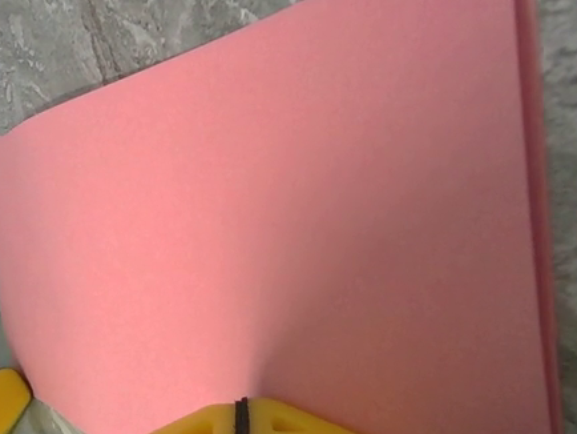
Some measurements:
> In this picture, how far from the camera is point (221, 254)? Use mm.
93 mm
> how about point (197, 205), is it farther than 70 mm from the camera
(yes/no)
Yes
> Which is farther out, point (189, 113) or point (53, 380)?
Point (53, 380)
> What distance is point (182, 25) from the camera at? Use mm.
90 mm
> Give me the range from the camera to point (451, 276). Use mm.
64 mm
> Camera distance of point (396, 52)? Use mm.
63 mm
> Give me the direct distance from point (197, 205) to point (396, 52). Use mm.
46 mm
